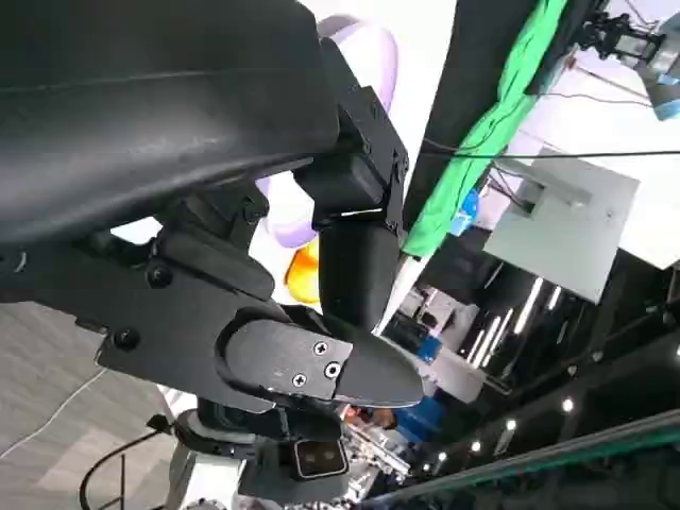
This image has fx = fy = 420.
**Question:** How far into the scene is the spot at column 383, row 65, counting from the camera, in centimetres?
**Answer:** 36.3 centimetres

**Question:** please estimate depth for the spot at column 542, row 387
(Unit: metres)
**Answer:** 4.129 metres

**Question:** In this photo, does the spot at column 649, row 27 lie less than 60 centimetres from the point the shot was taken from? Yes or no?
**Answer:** no

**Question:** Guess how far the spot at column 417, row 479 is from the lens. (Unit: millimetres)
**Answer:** 4808 millimetres

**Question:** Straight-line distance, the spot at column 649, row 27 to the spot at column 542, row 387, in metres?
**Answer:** 3.971 metres

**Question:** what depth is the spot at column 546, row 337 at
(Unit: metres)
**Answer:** 4.599 metres

